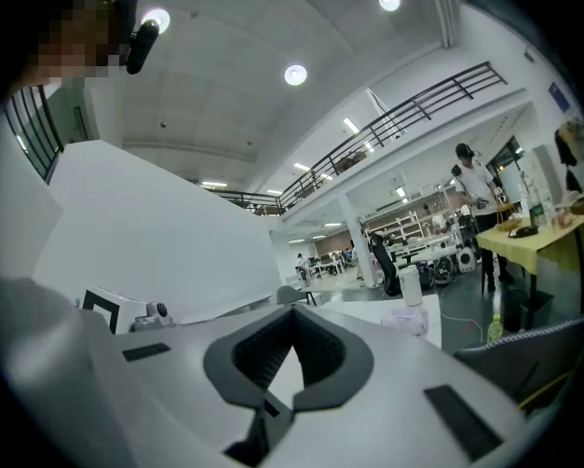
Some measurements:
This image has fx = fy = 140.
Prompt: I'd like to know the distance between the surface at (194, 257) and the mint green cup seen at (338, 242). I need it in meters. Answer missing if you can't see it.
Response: missing

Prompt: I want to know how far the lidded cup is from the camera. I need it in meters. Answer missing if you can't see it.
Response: 0.47 m

